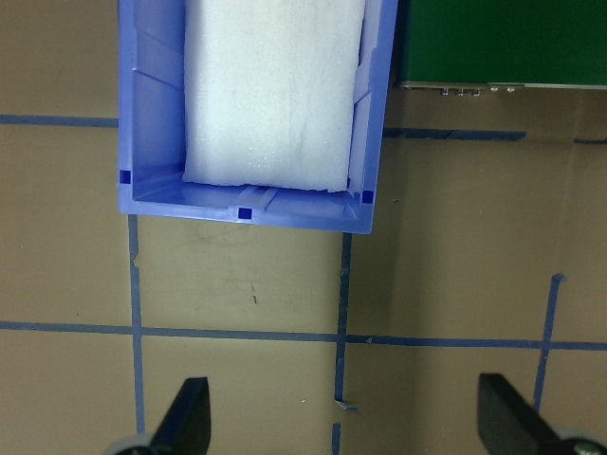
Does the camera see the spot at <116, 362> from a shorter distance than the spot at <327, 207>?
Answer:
No.
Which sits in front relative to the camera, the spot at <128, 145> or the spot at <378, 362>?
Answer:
The spot at <128, 145>.
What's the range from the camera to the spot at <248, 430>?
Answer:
~547 mm.
